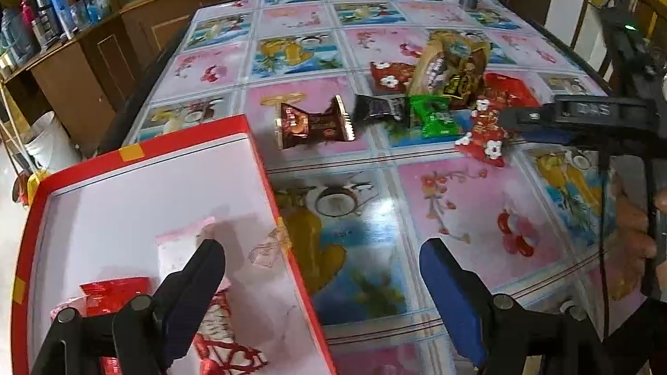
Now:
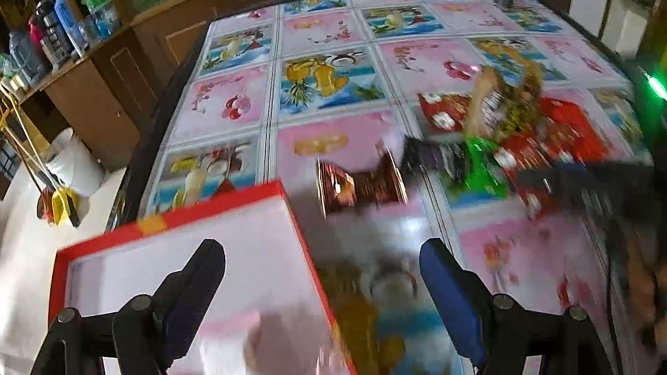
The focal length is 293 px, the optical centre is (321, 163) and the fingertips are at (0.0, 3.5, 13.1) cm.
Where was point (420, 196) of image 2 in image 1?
[365, 138]
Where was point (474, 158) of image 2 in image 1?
[417, 110]
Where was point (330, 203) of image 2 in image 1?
[286, 136]
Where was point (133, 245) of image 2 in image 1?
[112, 173]
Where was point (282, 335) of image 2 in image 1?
[233, 237]
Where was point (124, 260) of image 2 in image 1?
[103, 187]
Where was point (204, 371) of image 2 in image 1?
[159, 268]
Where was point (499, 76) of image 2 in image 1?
[446, 46]
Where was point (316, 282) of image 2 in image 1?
[268, 193]
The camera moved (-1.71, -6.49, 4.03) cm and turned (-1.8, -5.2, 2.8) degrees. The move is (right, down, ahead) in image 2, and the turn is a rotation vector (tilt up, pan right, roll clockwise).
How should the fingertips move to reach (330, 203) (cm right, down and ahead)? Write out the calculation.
Same point in image 1: (286, 136)
Lens distortion: small
Without the rotation = (286, 136) rotated by (1.8, 5.2, -2.8) degrees = (311, 128)
Disparity in y = 128 − 203 = -75 px
Pixels from centre = 128 − 163 = -35 px
Depth = (focal length × move down − pixels from centre × move ahead) / disparity = (293 × (-6.49) − (-35) × 4.03) / (-75) = (-1901.57 − (-141.05)) / (-75) = -1760.52 / (-75) = 23.5 cm
Right of the camera = (x − centre x) × depth / focal length = (330 − 321) × 23.5 / 293 = 0.7 cm
Down from the camera = (y − centre y) × depth / focal length = (203 − 163) × 23.5 / 293 = 3.2 cm
From the fingertips = (right, down, depth) − fingertips = (0.7, 3.2, 23.5) − (0.0, 3.5, 13.1) = (0.7, -0.3, 10.4) cm
Between the fingers? no
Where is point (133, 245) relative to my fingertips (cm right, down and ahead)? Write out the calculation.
Same point in image 1: (112, 173)
Lens distortion: too large to triangulate
Depth ≈ 22.8 cm
Right of the camera ≈ -17.9 cm
Down from the camera ≈ 7.8 cm
From the fingertips = (right, down, depth) − fingertips = (-17.9, 7.8, 22.8) − (0.0, 3.5, 13.1) = (-17.9, 4.3, 9.7) cm
Between the fingers? no
